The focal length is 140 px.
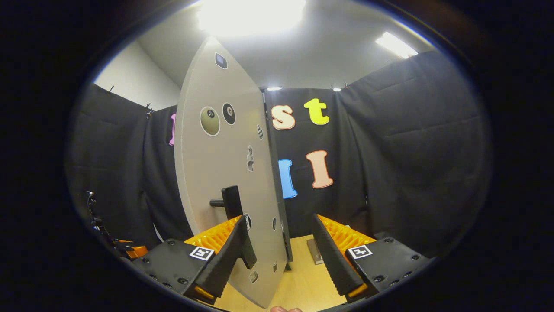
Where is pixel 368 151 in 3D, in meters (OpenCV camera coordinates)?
(0.674, -0.070, 0.866)

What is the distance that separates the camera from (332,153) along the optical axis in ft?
3.324

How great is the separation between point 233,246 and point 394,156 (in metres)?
0.993

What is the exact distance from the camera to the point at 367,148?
2.873 ft

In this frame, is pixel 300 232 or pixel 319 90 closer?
pixel 300 232

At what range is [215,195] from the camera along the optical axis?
0.156 m

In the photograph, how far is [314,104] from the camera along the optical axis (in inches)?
44.08

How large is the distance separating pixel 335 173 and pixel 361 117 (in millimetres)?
561

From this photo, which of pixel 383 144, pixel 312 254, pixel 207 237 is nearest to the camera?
pixel 207 237

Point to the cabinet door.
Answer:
(225, 173)

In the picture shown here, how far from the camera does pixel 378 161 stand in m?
0.790

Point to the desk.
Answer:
(303,281)

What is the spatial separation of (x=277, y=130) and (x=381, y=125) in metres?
0.769

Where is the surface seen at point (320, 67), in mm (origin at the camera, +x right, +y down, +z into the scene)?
(535, -1302, 1322)

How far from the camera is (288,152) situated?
0.952 meters

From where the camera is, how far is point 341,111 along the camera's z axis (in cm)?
107.6

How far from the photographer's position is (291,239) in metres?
0.789

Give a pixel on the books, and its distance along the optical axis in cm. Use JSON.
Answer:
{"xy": [315, 251], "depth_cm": 56.8}

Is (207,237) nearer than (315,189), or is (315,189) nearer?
(207,237)

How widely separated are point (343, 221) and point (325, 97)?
1256 mm
